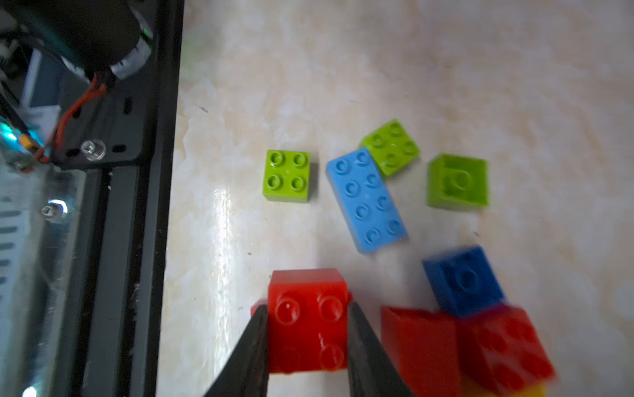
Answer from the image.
Does the green brick @ (287, 170) measure less than 1 cm from side to side? Reply YES or NO.
=> NO.
how wide the blue brick @ (370, 214) is? No need to be exact.
=> 3 cm.
Estimate the camera's range to the green brick @ (287, 170). No need to be exact.
=> 15 cm.
depth check: the red square @ (309, 296) vs the blue brick @ (370, 214), which is farther
=> The blue brick.
